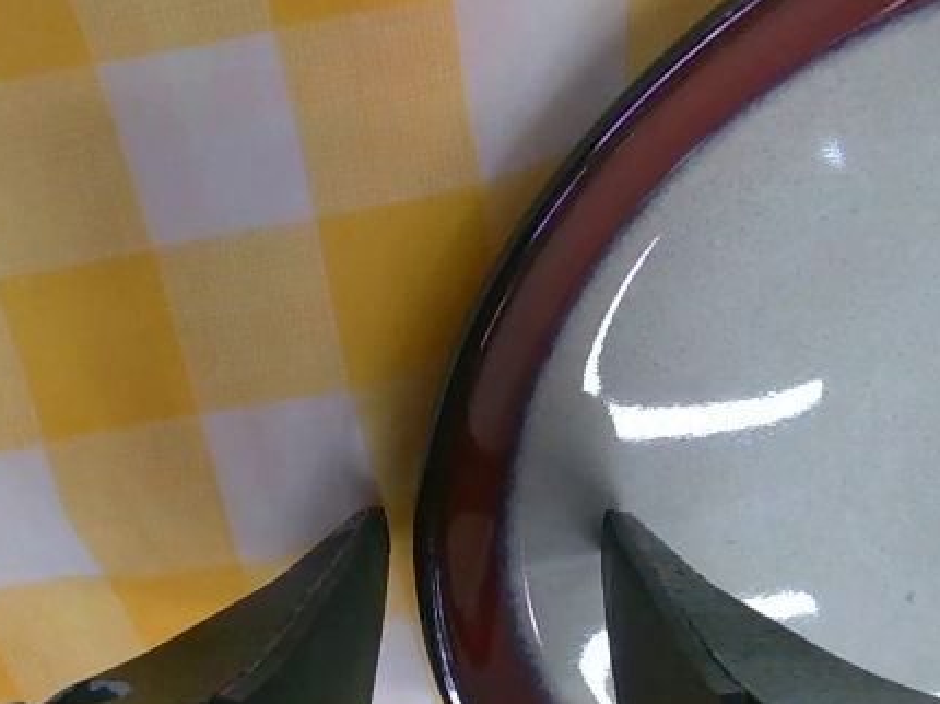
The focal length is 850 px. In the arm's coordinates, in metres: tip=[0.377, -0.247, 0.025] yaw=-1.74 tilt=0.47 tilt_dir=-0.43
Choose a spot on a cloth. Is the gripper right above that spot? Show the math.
Cloth: pixel (169, 173)
Going straight down, the gripper lands at: (468, 543)
Offset right in the image ≈ -0.042 m
Offset up in the image ≈ 0.064 m
Image right, in the arm's axes = (cos(yaw), sin(yaw)) = (cos(-1.74), sin(-1.74)) = (-0.168, -0.986)
Image up, in the arm's axes = (-sin(yaw), cos(yaw)) = (0.986, -0.168)
Move = offset right × image right + offset up × image up = -0.042 × (-0.168, -0.986) + 0.064 × (0.986, -0.168) = (0.070, 0.031) m
New position = tip + move = (0.377, -0.247) + (0.070, 0.031) = (0.447, -0.216) m
Length of the move = √(0.070² + 0.031²) = 0.077 m
Lined up (within 0.02 m)? 0.077 ≥ 0.02, so no
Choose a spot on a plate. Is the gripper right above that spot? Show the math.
Plate: pixel (842, 311)
Going straight down, the gripper lands at: (468, 543)
Offset right in the image ≈ 0.060 m
Offset up in the image ≈ 0.043 m
Image right, in the arm's axes = (cos(yaw), sin(yaw)) = (cos(-1.74), sin(-1.74)) = (-0.168, -0.986)
Image up, in the arm's axes = (-sin(yaw), cos(yaw)) = (0.986, -0.168)
Move = offset right × image right + offset up × image up = 0.060 × (-0.168, -0.986) + 0.043 × (0.986, -0.168) = (0.032, -0.066) m
New position = tip + move = (0.377, -0.247) + (0.032, -0.066) = (0.409, -0.313) m
Length of the move = √(0.032² + (-0.066)²) = 0.073 m
Lined up (within 0.02 m)? 0.073 ≥ 0.02, so no
